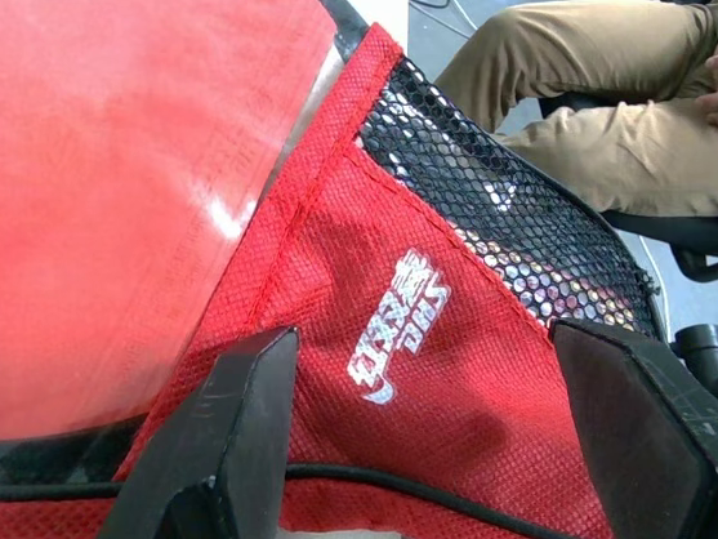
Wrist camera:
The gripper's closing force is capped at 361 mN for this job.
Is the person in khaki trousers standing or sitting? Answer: The person is sitting.
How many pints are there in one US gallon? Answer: 8 pints
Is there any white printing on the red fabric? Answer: Yes, there is white printing on it.
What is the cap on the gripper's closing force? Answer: The closing force is capped at 361 mN.
Tell me how far into the scene the red fabric at (397, 306) sits, measured from the camera. Tell me briefly. Answer: Maybe 0.119m.
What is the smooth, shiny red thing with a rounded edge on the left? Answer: A table tennis paddle
